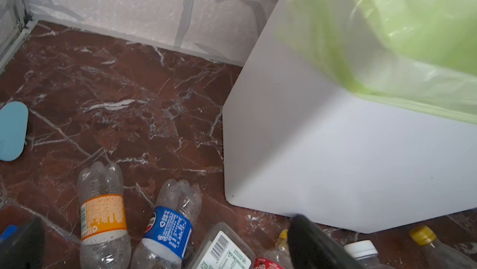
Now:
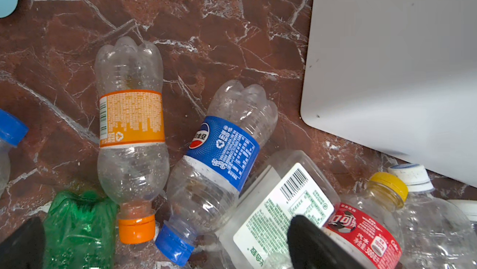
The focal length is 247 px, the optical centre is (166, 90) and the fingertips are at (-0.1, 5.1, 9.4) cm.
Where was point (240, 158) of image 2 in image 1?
[177, 232]
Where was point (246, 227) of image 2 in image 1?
out of view
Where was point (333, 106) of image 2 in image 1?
[237, 187]
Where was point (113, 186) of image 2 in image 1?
out of view
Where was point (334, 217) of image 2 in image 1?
out of view
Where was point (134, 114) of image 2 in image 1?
[104, 211]
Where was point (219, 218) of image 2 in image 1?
out of view
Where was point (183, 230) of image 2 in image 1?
out of view
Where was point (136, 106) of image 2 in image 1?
[105, 205]
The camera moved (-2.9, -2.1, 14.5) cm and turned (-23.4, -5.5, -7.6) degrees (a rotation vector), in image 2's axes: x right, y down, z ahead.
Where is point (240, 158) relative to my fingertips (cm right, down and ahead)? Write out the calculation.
Same point in image 1: (177, 232)
Lens distortion: small
Corrected for the turn = (177, 232) rotated by (23.4, 5.5, 7.6) degrees = (188, 120)
Shift in x = 188 − 240 = -52 px
Pixels from centre = 188 − 166 = 22 px
Depth = (focal length × move right − pixels from centre × move ahead) / shift = (247 × (-2.9) − 22 × 14.5) / (-52) = (-716.3 − 319) / (-52) = -1035.3 / (-52) = 19.9 cm
Right of the camera ≈ 6.0 cm
Down from the camera ≈ 5.1 cm
From the fingertips = (right, down, depth) − fingertips = (6.0, 5.1, 19.9) − (-0.1, 5.1, 9.4) = (6.1, 0.0, 10.5) cm
Would the fingertips close on that exact spot? no
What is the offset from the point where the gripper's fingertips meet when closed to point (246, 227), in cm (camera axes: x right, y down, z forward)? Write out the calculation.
Same point in image 1: out of view, so can't triangulate
Depth ≈ 21.3 cm
Right of the camera ≈ 6.9 cm
Down from the camera ≈ 11.0 cm
From the fingertips = (right, down, depth) − fingertips = (6.9, 11.0, 21.3) − (-0.1, 5.1, 9.4) = (7.0, 5.9, 11.9) cm
Would the fingertips close on that exact spot? no
